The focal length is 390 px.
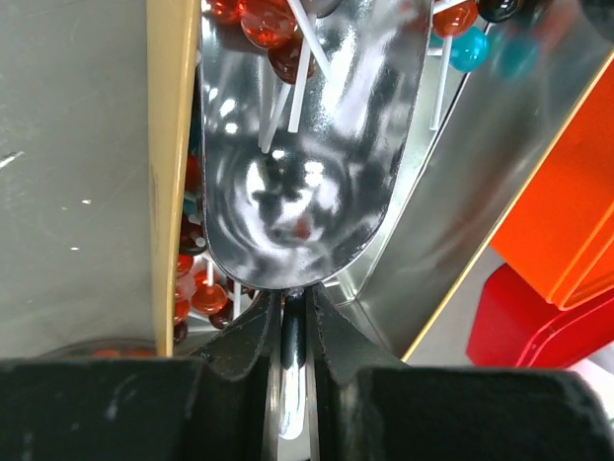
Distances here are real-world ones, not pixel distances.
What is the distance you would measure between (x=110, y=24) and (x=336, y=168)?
72mm

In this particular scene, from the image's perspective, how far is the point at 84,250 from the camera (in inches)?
5.45

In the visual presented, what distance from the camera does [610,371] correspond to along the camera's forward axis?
1.576 feet

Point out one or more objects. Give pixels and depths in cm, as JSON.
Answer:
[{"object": "metal scoop", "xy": [306, 171], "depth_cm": 11.9}]

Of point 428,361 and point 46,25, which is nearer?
point 46,25

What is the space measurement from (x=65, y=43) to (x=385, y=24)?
8.3cm

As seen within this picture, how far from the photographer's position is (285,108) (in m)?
0.112

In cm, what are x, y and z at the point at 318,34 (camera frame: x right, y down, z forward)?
(0.3, -5.2, 10.3)

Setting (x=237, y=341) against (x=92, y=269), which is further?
(x=92, y=269)

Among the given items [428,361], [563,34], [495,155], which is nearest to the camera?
[563,34]

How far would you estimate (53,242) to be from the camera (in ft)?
0.430

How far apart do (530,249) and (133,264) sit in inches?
8.67

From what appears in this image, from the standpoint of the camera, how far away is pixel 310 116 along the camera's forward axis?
114 mm

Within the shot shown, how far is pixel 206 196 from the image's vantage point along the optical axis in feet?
0.358

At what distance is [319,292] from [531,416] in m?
0.094

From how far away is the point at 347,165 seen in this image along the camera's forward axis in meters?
0.122

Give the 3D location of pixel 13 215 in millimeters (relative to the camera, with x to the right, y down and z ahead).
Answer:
(-92, -5, 119)

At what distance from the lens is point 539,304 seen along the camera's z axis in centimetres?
28.1
